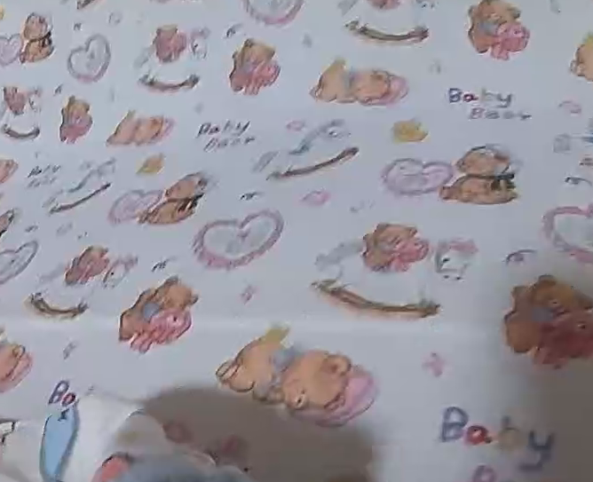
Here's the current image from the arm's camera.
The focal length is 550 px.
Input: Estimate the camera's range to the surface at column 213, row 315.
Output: 7.1 inches
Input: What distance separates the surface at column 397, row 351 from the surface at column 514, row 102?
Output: 5.7 inches
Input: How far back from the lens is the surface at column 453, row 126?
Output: 9.1 inches
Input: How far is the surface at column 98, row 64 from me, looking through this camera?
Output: 13.1 inches
